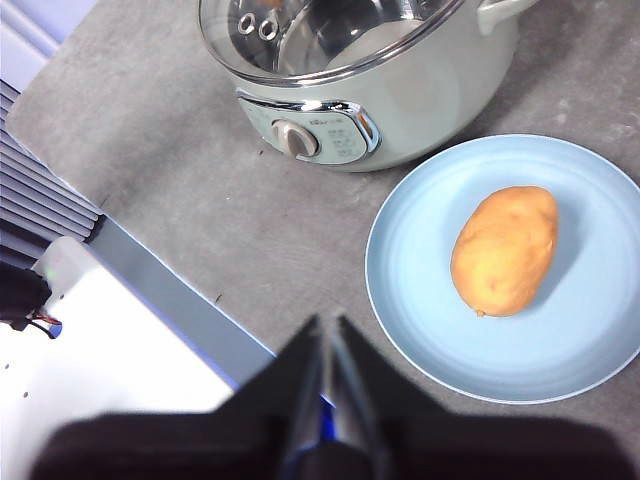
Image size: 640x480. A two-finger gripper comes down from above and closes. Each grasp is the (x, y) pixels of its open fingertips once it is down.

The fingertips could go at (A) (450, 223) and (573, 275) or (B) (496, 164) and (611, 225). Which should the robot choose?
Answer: A

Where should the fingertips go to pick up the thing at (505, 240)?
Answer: [[453, 227], [564, 282]]

